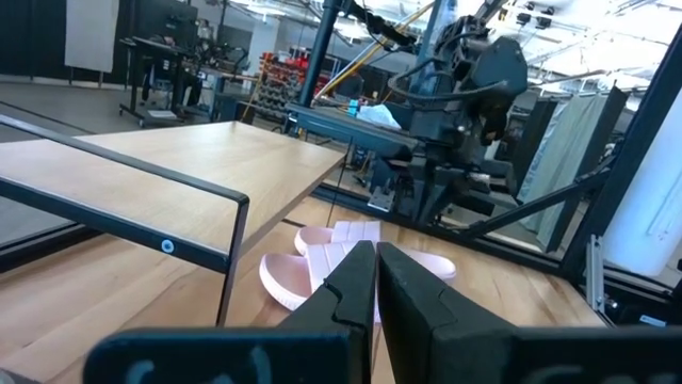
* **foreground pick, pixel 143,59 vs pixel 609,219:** Pixel 609,219.
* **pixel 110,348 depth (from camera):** 4 centimetres.
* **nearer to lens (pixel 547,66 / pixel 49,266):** Pixel 49,266.
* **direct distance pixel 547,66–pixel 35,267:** 425 centimetres.
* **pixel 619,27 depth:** 326 centimetres.
